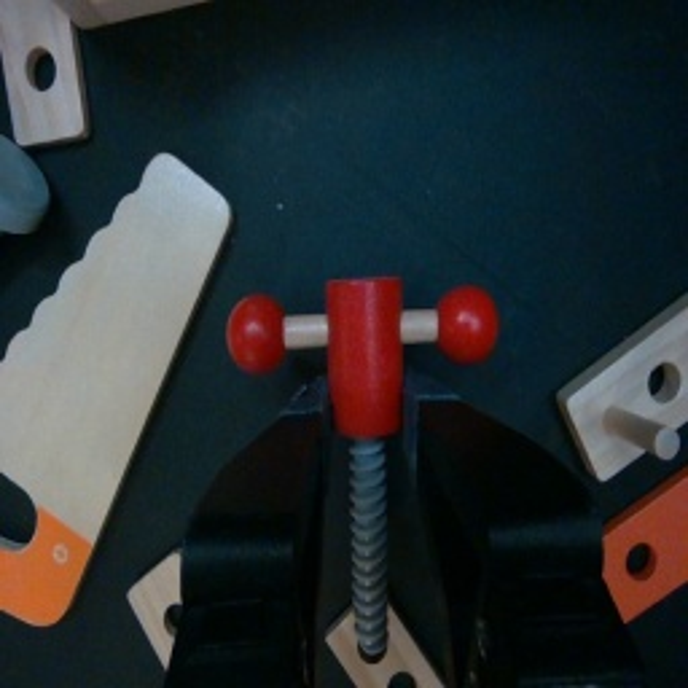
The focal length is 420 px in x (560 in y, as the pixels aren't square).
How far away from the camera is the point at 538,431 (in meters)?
0.16

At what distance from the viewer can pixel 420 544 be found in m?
0.17

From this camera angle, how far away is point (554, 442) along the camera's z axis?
0.520 feet

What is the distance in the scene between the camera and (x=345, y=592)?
0.561 feet

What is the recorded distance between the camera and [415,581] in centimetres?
16.8

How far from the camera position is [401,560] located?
16.7 centimetres

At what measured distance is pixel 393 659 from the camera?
0.17m

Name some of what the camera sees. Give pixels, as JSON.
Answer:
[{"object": "orange handle", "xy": [57, 581]}, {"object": "red twisting screw", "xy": [366, 337]}]

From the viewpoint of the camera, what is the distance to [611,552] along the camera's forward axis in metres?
0.16
